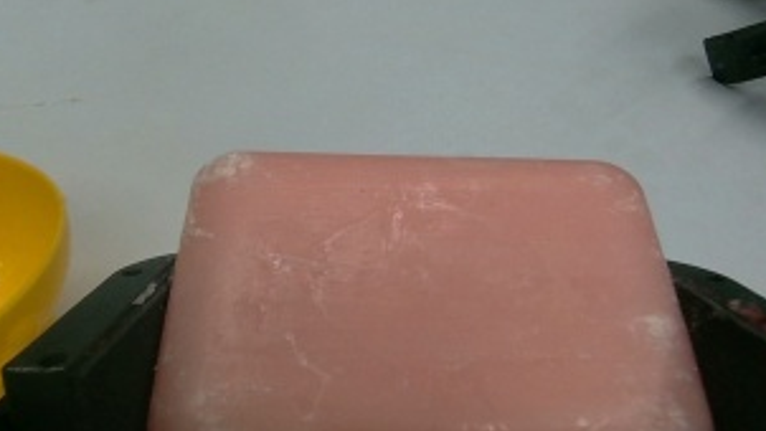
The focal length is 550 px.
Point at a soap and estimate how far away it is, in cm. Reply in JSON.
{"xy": [427, 346], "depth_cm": 7.3}
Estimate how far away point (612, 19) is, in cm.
27.7
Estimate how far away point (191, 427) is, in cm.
6.8
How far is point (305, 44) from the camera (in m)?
0.253
